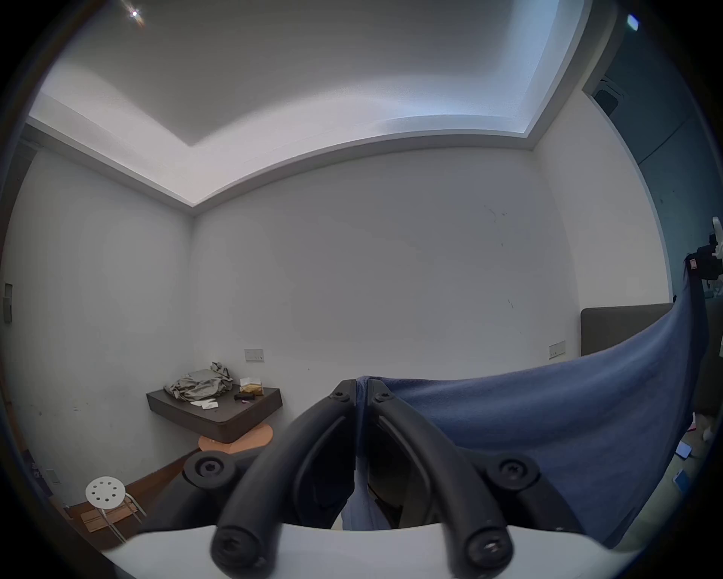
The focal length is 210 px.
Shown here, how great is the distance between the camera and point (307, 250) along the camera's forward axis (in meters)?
1.423

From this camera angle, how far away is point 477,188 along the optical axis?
1267 millimetres

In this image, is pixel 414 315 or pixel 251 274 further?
pixel 251 274

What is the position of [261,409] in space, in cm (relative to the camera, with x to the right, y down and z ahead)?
(-63.2, 74.8, 111.1)

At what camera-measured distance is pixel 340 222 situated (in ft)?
4.603

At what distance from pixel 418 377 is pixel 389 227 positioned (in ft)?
3.210

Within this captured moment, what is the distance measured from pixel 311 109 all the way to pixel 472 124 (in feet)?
4.071

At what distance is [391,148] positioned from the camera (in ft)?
4.406

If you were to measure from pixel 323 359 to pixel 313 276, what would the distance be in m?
0.549

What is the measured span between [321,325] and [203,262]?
1.292 meters

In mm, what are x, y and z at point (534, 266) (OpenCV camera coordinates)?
(1182, -166, 1154)

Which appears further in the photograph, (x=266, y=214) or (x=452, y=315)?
(x=266, y=214)

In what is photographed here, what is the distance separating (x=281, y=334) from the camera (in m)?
1.401

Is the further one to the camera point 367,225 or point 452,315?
point 367,225

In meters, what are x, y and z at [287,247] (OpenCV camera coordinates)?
(-0.529, -0.310, 1.451)

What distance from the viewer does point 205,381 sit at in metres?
1.141

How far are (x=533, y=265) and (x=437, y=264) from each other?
71.9 cm

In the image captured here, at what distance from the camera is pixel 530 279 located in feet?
3.789

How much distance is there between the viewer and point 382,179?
4.552 ft

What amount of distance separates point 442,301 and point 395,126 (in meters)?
1.320

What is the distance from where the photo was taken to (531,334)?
1121 mm
